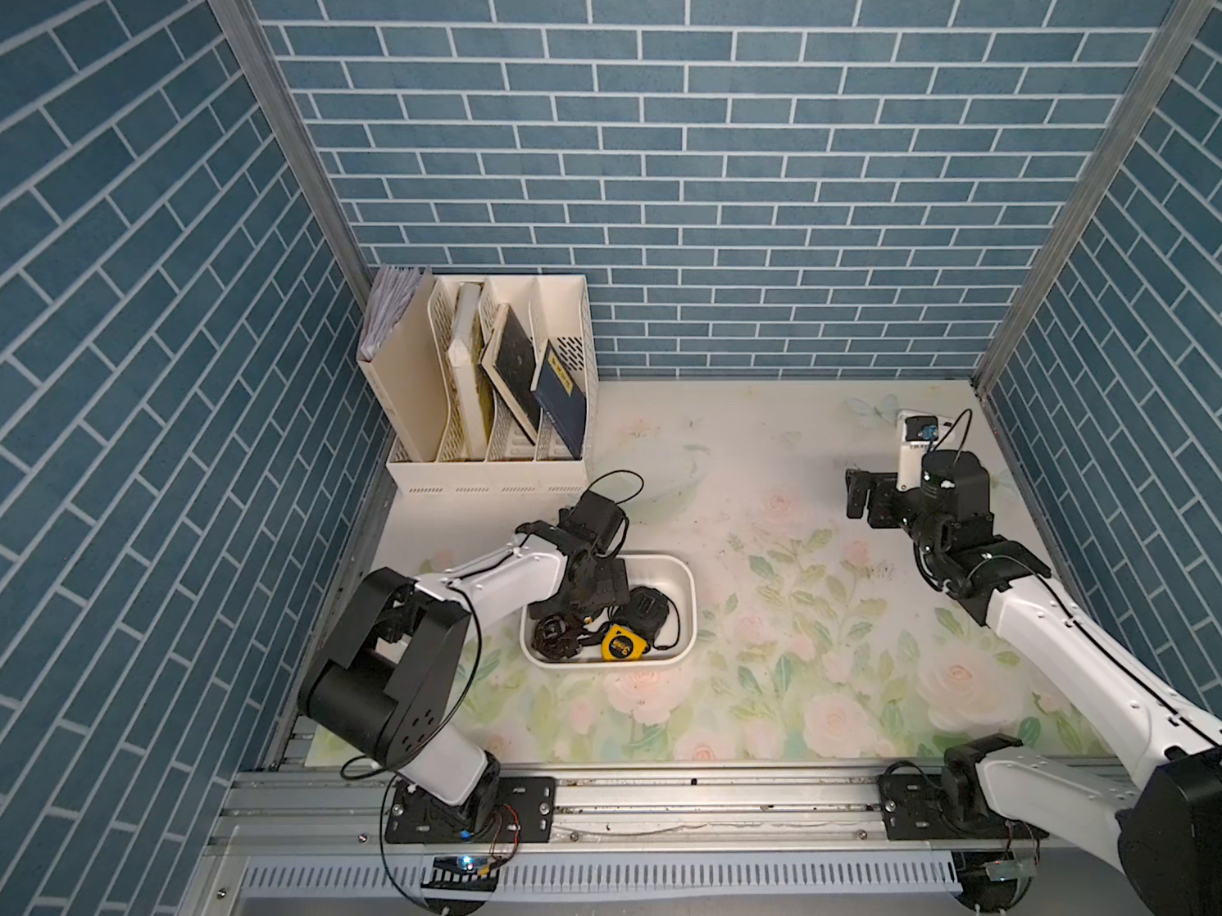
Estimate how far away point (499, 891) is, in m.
0.71
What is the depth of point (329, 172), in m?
0.93
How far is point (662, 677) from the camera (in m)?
0.86
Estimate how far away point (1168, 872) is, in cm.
41.4
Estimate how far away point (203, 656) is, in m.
0.72
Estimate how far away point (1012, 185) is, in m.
0.95
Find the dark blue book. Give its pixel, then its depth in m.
(561, 396), 1.081 m
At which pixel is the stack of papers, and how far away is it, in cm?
(394, 288), 94.4 cm
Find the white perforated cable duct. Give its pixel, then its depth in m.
(603, 875), 0.715 m
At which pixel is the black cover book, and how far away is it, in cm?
(509, 363), 100.9 cm
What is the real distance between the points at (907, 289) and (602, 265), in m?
0.56
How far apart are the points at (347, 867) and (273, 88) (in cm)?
99.7
